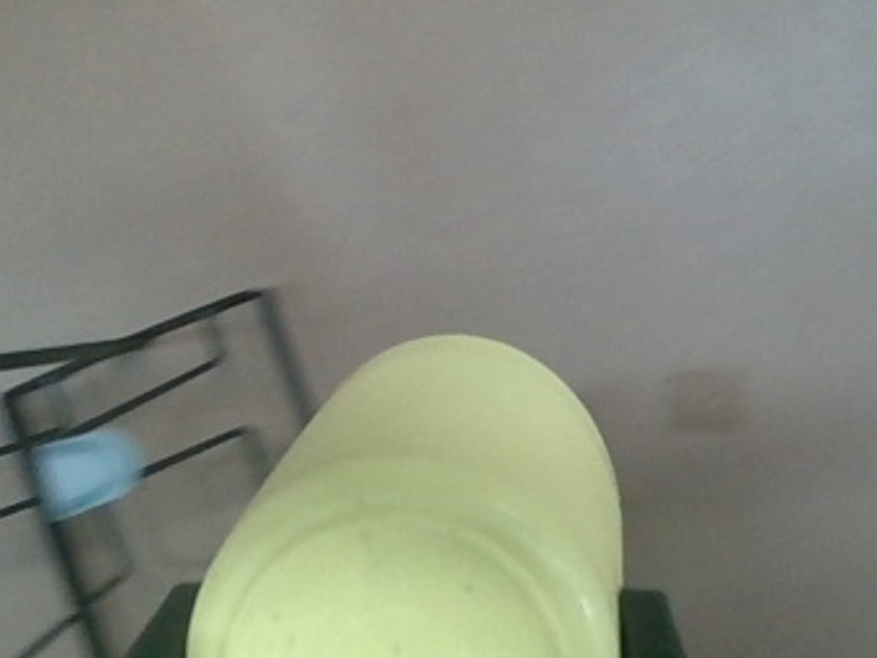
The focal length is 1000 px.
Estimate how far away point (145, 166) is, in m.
0.424
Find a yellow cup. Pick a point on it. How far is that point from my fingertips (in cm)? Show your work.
Where the fingertips would meet: at (425, 636), depth ≈ 16.4 cm
Yellow cup: at (401, 641), depth ≈ 12.3 cm
Forward = object depth - fingertip depth = 12.3 - 16.4 = -4.1 cm
Right of the fingertips ≈ 0.0 cm
Down from the fingertips ≈ -1.4 cm
Straight-line distance = √(forward² + right² + down²) = √((-4.1)² + 0.0² + (-1.4)²) = 4.3 cm
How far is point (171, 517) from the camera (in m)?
0.423
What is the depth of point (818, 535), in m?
0.371
